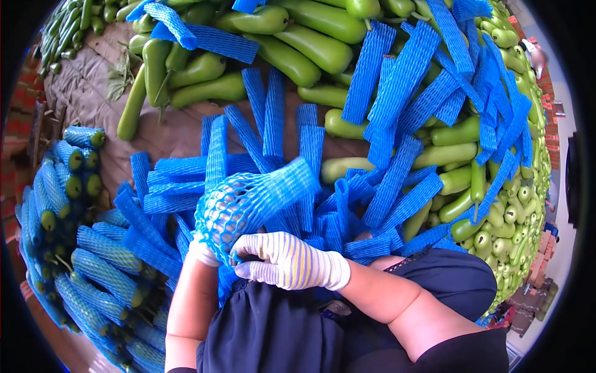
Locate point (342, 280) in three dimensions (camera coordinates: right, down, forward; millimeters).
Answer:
(66, 126, 212)

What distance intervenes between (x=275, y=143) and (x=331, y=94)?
0.18m

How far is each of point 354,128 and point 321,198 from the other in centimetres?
18.7

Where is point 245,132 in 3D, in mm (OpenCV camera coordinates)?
(-98, -104, 397)

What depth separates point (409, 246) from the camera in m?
0.44

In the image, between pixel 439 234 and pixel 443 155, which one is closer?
pixel 443 155

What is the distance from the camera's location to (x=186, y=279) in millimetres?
206

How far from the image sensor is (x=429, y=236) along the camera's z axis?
1.469 feet

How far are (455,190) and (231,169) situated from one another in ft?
1.84

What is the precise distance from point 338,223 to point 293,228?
10.5 centimetres

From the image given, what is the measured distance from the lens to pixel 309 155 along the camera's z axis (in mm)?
419

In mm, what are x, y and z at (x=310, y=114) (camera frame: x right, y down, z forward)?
(48, -159, 439)

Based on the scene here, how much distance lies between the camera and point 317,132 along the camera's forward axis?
42.5 centimetres

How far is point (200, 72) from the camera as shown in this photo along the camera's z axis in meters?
0.33

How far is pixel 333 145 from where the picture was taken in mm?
475

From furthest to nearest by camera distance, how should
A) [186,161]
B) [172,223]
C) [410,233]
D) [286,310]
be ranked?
[410,233], [172,223], [186,161], [286,310]

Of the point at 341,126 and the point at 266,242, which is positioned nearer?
the point at 266,242

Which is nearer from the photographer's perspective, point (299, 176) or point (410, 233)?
point (299, 176)

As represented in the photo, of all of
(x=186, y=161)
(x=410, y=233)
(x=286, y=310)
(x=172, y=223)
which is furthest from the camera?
(x=410, y=233)

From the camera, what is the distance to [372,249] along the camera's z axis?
0.42 m

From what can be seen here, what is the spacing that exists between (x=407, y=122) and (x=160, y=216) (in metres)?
0.63

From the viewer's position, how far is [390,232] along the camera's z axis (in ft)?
1.38

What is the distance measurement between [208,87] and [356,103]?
347 mm
